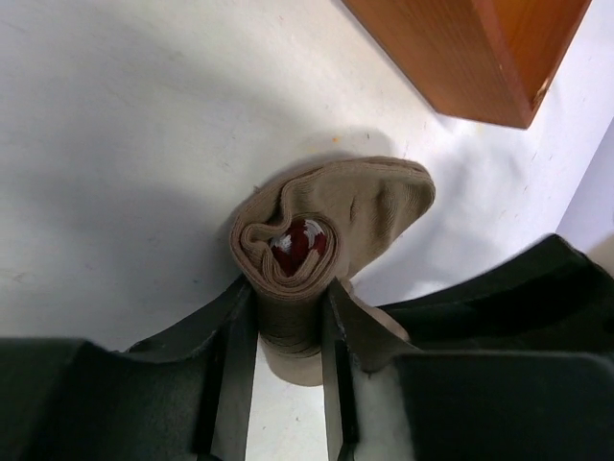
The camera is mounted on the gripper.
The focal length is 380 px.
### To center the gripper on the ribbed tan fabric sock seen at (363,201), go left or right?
right

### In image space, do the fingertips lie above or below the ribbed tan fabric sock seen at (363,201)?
below

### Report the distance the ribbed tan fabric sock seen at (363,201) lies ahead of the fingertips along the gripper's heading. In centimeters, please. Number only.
3.9

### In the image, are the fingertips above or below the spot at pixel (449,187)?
below

